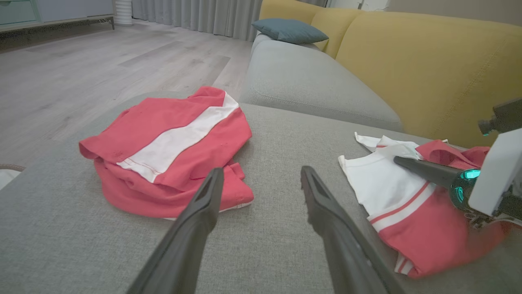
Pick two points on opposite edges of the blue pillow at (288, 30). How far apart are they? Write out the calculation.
Physical span: about 63.9 cm
Endpoints: (252, 23), (327, 38)
Span in pixels = sqrt((327 - 252)^2 + (38 - 23)^2) = 76 px
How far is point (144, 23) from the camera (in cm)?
293.0
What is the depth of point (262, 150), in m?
0.295
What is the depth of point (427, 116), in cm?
63.5
